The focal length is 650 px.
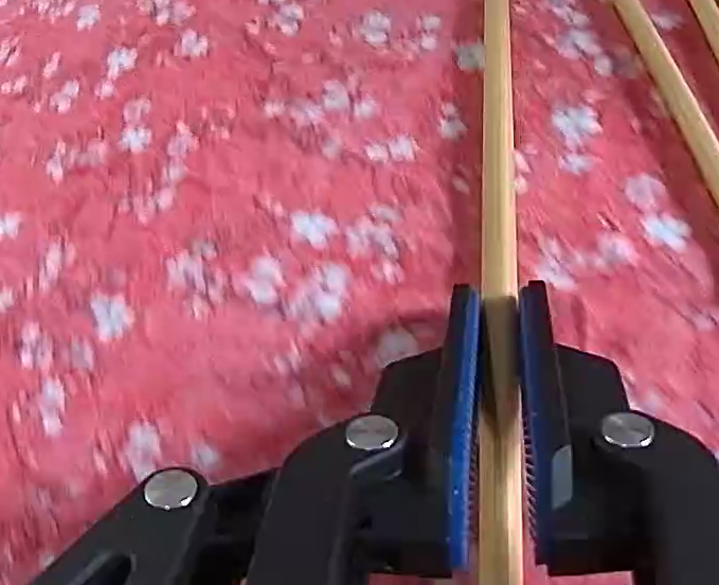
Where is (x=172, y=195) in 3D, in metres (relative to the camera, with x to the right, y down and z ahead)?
(-0.049, -0.023, 0.163)

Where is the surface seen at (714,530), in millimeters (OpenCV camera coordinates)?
(34, 27, 57)

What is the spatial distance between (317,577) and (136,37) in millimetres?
188

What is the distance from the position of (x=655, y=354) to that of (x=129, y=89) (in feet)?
0.530

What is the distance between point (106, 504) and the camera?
0.426 ft

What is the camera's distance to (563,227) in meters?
0.136

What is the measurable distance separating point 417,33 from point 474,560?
0.444ft

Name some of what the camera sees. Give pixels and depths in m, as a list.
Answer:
- floral tablecloth (132,110): 0.181 m

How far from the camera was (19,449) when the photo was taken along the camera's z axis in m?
0.139

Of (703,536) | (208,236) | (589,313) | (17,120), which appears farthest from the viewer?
(17,120)

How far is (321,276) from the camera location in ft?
0.472

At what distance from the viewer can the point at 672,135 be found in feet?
0.459

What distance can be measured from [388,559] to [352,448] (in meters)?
0.014

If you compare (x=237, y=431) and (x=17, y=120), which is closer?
(x=237, y=431)

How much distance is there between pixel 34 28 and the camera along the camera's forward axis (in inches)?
8.40

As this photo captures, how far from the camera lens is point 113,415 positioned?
139 mm

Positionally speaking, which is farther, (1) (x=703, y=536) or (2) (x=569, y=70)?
(2) (x=569, y=70)

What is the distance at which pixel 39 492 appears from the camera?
134 millimetres
